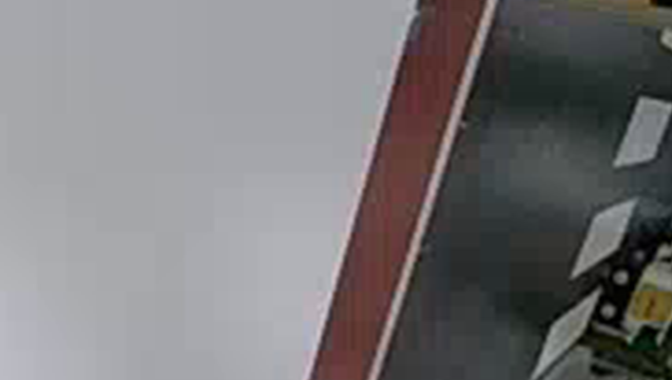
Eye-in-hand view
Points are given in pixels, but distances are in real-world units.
* **line length the spot at (666, 285) to the spot at (504, 16):** 6.13 m
* **the spot at (666, 285) camera depth:** 8.48 m
* **the spot at (204, 315)–the spot at (430, 190) distance:** 2.73 m
* **extra camera distance the spot at (603, 116) compared to the spot at (504, 16):** 2.21 m
* **farther of the spot at (312, 249) and the spot at (640, 142):** the spot at (640, 142)
* **line length the spot at (312, 249) to the spot at (603, 116):** 5.20 m
